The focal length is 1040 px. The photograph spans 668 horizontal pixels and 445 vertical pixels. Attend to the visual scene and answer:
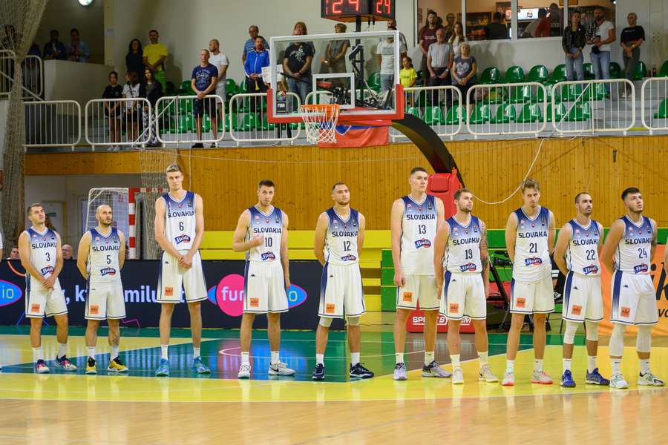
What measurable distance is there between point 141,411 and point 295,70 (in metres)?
7.97

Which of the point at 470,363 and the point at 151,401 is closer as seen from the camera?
the point at 151,401

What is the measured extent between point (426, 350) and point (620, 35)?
1243cm

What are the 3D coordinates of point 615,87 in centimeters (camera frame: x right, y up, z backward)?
(568, 273, -2091)

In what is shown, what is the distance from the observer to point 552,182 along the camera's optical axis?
19812mm

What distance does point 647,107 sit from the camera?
20547 mm

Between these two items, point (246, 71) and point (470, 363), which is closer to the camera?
point (470, 363)

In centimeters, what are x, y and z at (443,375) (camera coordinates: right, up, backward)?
(123, -172, -1165)

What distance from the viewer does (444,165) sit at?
16312 mm

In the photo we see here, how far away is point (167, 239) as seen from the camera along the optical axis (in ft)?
40.1

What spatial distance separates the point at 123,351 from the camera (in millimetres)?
14648

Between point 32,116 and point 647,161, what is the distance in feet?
44.9

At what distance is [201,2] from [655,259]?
14.8m

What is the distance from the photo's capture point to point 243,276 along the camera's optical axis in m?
17.5

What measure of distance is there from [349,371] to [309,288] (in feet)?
15.9

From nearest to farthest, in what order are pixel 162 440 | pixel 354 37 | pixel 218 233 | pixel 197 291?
pixel 162 440, pixel 197 291, pixel 354 37, pixel 218 233

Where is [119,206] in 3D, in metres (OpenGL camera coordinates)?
(-4.61, 0.34, -22.31)

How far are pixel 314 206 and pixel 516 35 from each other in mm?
6222

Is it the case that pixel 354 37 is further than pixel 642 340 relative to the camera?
Yes

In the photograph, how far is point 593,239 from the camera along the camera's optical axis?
36.1 feet

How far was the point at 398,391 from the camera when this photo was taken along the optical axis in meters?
10.8

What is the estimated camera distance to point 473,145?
66.6 ft

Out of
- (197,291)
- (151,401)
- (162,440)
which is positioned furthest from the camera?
(197,291)
